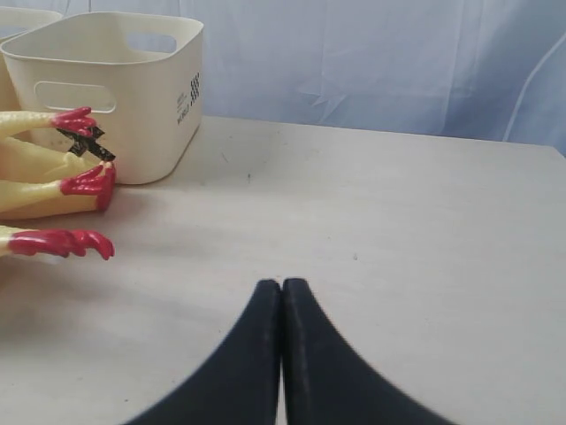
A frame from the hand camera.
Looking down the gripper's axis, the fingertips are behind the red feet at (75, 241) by 6 inches.
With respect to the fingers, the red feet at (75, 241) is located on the left.
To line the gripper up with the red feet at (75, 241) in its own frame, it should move 5 inches left and 2 inches down.
